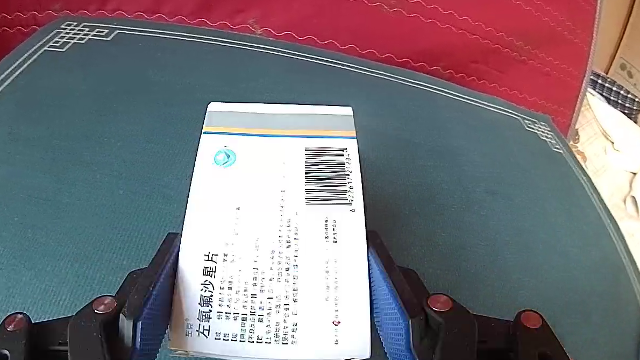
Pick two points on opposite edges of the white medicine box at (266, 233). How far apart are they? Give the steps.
True span ≈ 6.8 cm
Edges: (182, 230), (366, 237)
Apparent span = √((366 - 182)² + (237 - 230)²) = 184 px
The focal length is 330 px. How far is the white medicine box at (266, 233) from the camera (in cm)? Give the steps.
Depth = focal length · true span / apparent span = 330 · 6.8 / 184 = 12.2 cm
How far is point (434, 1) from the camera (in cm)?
45.6
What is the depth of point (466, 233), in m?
0.214
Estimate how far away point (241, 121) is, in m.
0.147
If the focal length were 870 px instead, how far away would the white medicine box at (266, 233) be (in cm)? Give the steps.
Depth = focal length · true span / apparent span = 870 · 6.8 / 184 = 32.2 cm
